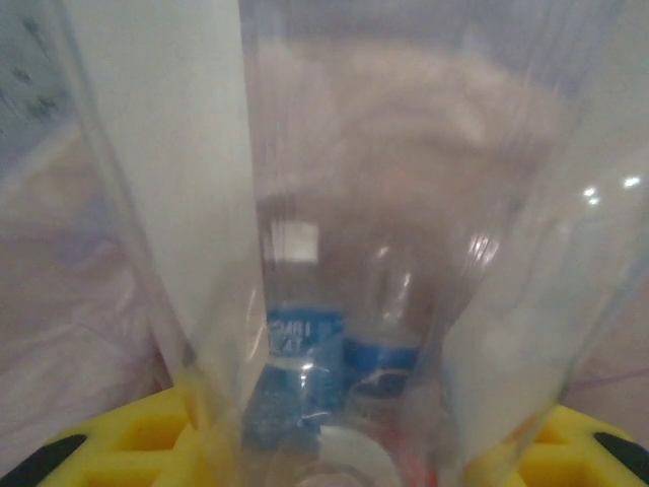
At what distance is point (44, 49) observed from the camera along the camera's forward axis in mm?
289

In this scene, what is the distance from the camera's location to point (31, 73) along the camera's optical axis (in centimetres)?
30.8

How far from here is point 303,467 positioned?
0.191 feet

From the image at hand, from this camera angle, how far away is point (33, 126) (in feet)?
1.182

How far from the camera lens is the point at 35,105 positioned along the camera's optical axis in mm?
337

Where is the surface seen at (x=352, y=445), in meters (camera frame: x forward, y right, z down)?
(0.060, 0.003, 0.031)

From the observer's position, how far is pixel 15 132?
14.43 inches

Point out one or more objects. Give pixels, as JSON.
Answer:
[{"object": "clear bottle", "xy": [345, 203]}]

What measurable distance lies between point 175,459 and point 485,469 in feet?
0.143

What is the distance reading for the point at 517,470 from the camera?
0.175 ft

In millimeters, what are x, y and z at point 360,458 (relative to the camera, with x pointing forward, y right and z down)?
(57, 4, 31)

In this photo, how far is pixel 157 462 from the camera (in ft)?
0.183
